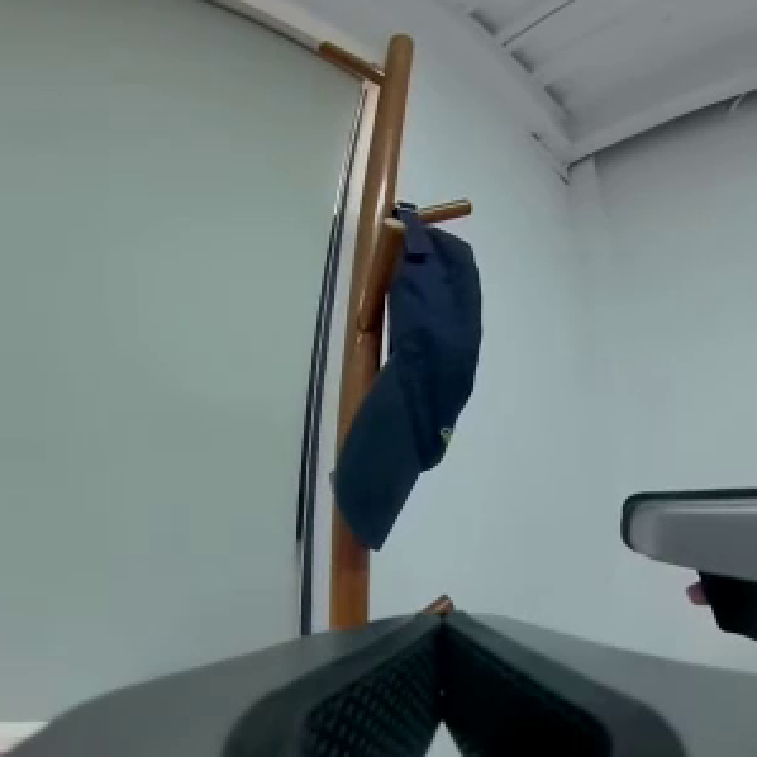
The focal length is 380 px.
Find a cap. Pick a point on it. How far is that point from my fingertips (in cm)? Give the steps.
Where the fingertips would meet: pixel (460, 609), depth: about 11.0 cm
Cap: pixel (413, 381), depth: about 25.4 cm
Ahead = object depth - fingertip depth = 25.4 - 11.0 = 14.4 cm
Right of the fingertips: about -2.2 cm
Down from the fingertips: about -8.9 cm
Straight-line distance = sqrt(ahead^2 + right^2 + down^2) = sqrt(14.4^2 + (-2.2)^2 + (-8.9)^2) = 17.1 cm
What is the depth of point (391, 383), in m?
0.254
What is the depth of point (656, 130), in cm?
116.0
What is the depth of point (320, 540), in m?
0.867
